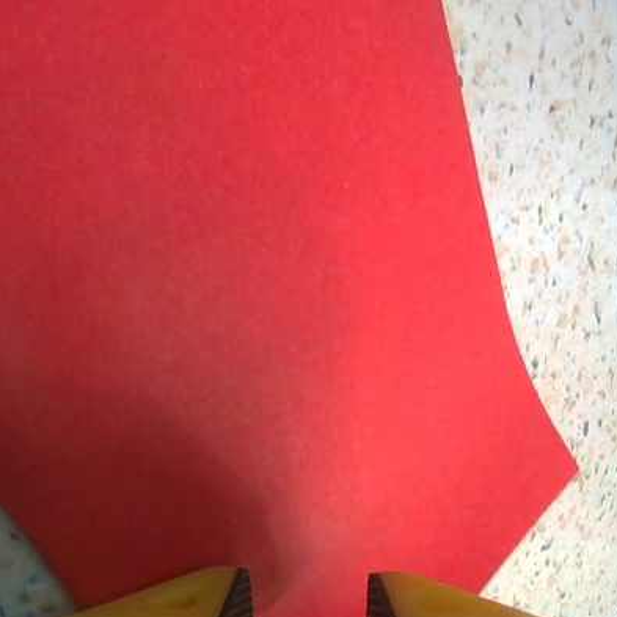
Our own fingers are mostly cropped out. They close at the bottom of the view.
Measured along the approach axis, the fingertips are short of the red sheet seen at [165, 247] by nine millimetres.
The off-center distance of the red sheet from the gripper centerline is eighteen millimetres to the left.
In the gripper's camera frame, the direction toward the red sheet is up.
